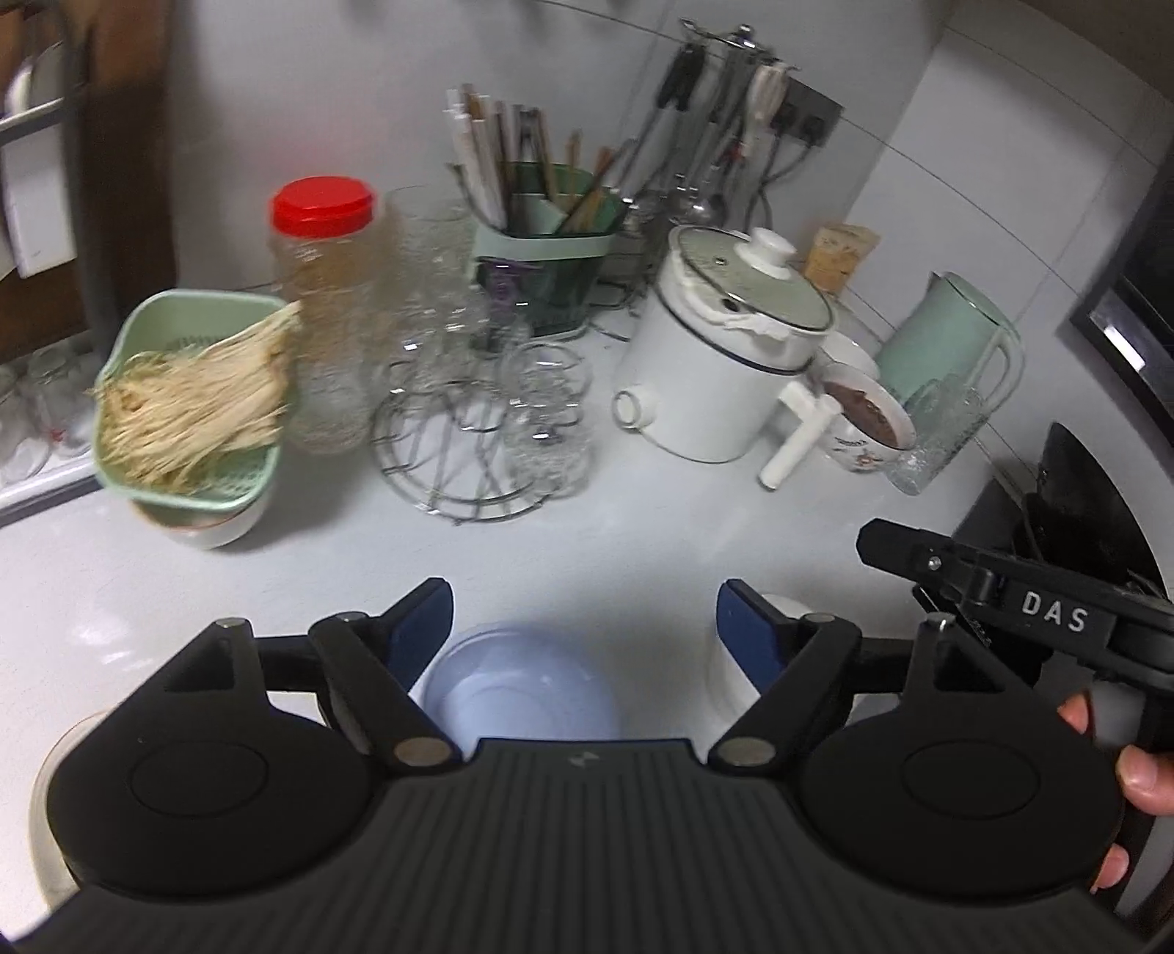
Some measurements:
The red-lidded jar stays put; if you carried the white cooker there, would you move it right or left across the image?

left

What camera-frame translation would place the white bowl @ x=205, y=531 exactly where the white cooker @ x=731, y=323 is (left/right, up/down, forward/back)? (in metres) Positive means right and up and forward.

(0.347, 0.154, 0.153)

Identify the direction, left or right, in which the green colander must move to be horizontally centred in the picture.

right

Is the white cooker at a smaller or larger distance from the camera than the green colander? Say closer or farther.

farther

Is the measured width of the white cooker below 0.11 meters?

No

